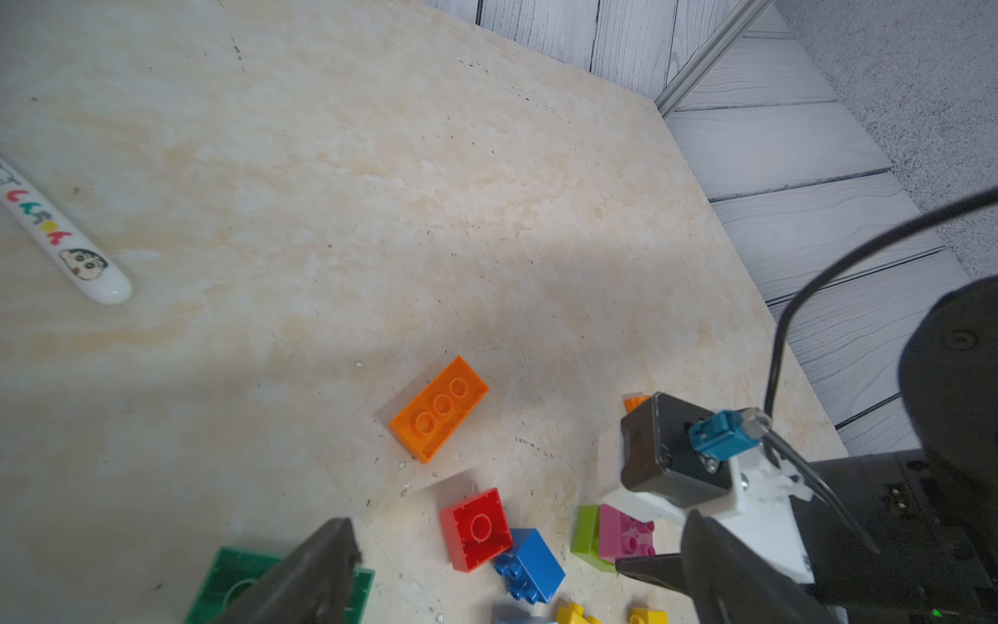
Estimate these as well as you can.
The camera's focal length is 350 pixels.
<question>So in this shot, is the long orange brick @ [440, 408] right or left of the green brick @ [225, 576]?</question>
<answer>right</answer>
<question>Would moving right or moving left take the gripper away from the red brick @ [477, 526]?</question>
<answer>right</answer>
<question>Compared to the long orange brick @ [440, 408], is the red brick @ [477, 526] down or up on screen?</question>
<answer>down</answer>
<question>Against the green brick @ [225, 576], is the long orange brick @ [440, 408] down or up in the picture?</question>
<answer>up</answer>
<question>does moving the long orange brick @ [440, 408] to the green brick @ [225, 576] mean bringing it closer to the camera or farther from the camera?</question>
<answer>closer</answer>
